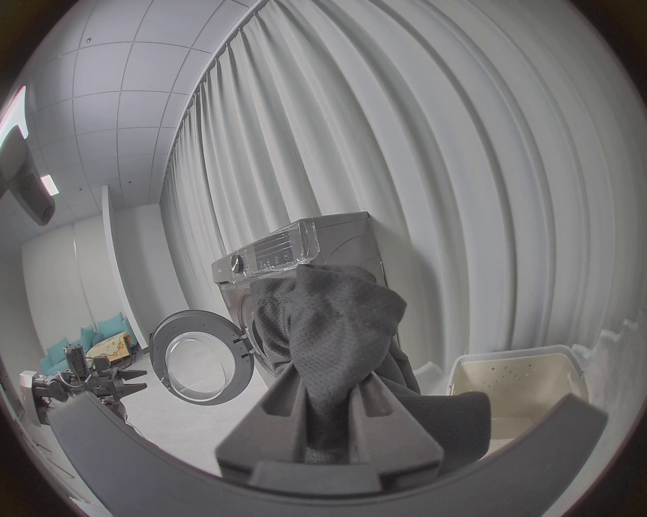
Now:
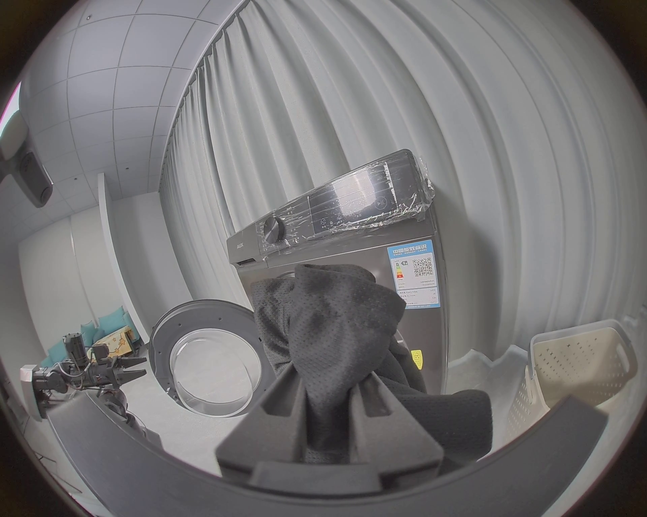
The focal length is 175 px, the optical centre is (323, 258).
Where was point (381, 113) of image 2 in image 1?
[340, 153]
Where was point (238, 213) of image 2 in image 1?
[227, 233]
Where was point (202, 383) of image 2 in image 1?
[189, 375]
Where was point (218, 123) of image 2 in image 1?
[211, 151]
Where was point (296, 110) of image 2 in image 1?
[272, 148]
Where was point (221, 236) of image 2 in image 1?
[214, 253]
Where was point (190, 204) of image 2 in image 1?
[188, 220]
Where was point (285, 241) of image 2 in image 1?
[244, 273]
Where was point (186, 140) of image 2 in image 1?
[184, 161]
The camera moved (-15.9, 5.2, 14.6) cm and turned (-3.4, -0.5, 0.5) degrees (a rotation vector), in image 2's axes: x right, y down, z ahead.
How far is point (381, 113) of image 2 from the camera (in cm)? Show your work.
In image 1: (340, 153)
Lens distortion: too large to triangulate
Depth by eye ≈ 56.9 cm
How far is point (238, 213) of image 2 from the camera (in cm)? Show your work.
In image 1: (227, 233)
Lens distortion: too large to triangulate
Depth by eye ≈ 118.3 cm
